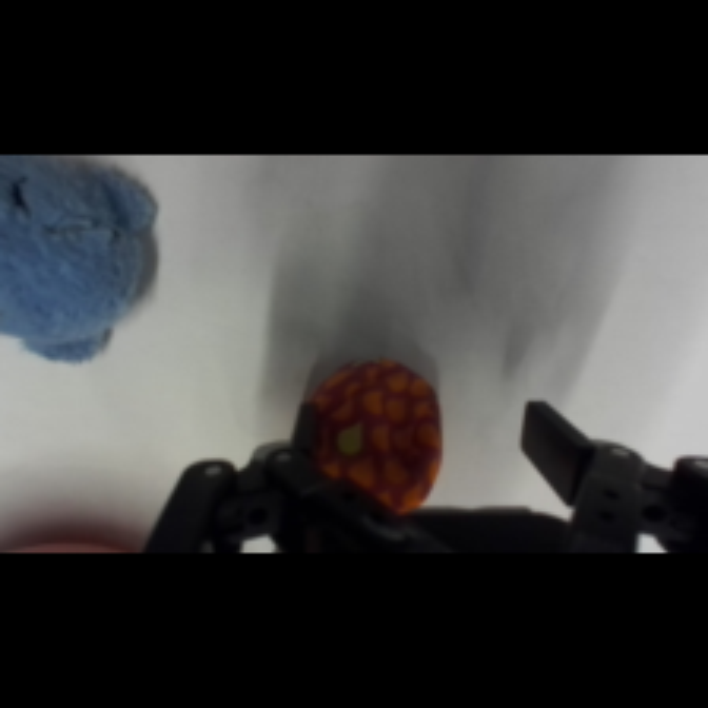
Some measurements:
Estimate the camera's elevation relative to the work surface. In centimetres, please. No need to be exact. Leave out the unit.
17
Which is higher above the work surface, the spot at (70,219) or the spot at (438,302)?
spot at (70,219)
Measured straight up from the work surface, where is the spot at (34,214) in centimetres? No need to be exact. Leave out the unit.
4
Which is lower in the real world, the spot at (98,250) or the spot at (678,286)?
spot at (678,286)
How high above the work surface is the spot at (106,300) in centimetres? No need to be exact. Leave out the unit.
3
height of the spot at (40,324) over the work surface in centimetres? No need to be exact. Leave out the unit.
4
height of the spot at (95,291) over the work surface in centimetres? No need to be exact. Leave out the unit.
3
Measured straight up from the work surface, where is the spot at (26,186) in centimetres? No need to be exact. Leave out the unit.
4
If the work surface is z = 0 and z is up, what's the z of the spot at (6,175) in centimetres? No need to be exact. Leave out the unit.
4
